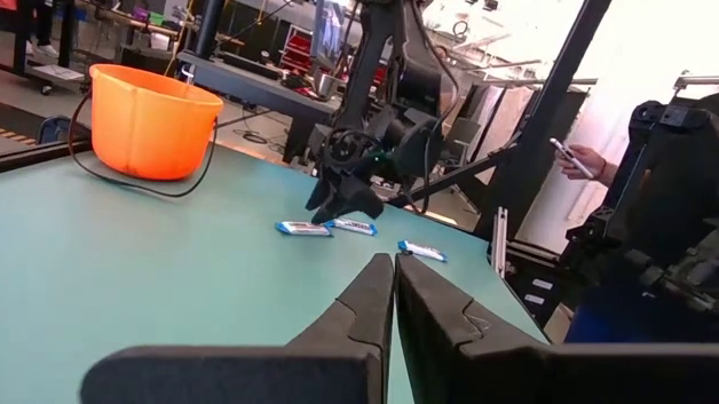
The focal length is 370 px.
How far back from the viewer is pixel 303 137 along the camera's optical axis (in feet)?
3.487

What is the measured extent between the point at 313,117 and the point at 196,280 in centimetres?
73.6

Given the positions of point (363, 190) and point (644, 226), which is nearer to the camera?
point (363, 190)

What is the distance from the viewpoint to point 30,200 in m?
0.416

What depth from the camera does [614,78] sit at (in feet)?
10.920

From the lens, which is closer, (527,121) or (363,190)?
(363,190)

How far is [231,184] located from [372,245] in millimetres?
273

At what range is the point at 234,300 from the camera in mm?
385

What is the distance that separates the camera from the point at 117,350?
281 mm

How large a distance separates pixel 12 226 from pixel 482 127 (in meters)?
5.097

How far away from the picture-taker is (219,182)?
0.647 m

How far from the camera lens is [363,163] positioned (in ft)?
1.624

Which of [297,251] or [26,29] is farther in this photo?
[26,29]

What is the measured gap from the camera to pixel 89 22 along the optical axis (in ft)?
15.211

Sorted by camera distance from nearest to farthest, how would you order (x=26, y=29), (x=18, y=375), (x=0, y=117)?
(x=18, y=375) → (x=0, y=117) → (x=26, y=29)

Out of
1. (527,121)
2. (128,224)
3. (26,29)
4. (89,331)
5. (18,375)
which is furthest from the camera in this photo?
(26,29)

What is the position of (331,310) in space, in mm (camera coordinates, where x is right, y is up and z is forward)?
(-5, -20, 68)

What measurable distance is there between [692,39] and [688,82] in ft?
1.318

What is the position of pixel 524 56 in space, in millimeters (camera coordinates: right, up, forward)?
(2144, 1887, 4781)

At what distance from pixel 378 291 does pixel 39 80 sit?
553.6cm

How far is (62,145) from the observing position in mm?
544

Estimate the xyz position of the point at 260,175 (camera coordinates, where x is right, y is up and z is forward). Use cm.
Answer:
(-20.2, 5.4, 75.7)

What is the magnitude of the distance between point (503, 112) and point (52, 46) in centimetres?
562.4
